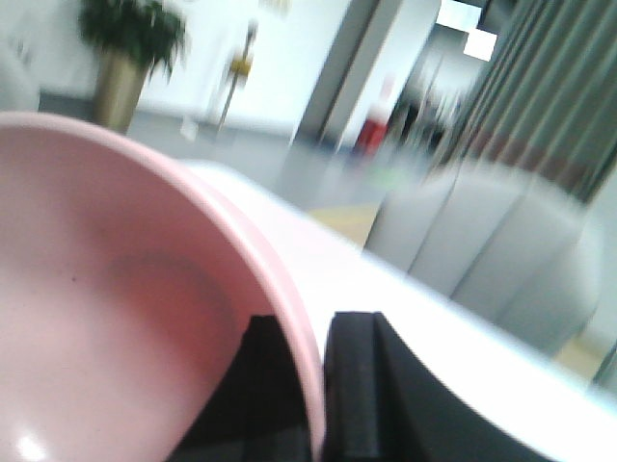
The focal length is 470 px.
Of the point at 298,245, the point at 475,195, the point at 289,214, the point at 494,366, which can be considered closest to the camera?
the point at 494,366

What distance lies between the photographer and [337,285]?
1.989ft

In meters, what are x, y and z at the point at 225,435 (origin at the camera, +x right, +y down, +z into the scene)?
(-0.013, 0.034, 0.075)

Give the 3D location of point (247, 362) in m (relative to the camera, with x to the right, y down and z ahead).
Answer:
(-0.012, 0.028, 0.095)

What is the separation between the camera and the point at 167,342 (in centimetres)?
15.3

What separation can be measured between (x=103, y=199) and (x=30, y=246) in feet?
0.106

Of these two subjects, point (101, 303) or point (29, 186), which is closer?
point (29, 186)

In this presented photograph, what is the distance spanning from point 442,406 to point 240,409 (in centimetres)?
3.4

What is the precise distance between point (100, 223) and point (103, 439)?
68 mm

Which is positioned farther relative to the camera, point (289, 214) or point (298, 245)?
point (289, 214)

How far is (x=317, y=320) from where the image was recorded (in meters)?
0.510

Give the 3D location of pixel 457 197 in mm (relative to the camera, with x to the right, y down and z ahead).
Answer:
(352, -51, 1102)

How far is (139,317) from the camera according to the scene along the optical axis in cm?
15.4

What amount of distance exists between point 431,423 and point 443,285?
110.1cm

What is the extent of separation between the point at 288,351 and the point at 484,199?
3.550 feet

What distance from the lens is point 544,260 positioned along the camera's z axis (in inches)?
39.43

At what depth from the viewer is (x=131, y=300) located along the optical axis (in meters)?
0.154

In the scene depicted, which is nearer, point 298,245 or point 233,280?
point 233,280

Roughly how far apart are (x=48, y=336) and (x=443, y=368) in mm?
451

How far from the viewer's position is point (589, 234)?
38.85 inches

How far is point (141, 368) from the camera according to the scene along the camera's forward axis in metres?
0.155

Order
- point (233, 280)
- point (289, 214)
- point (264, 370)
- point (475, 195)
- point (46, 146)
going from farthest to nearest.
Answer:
1. point (475, 195)
2. point (289, 214)
3. point (233, 280)
4. point (46, 146)
5. point (264, 370)

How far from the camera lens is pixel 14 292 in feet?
0.482
